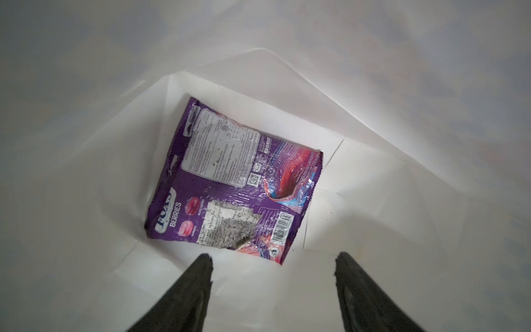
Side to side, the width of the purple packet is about 167 millimeters.
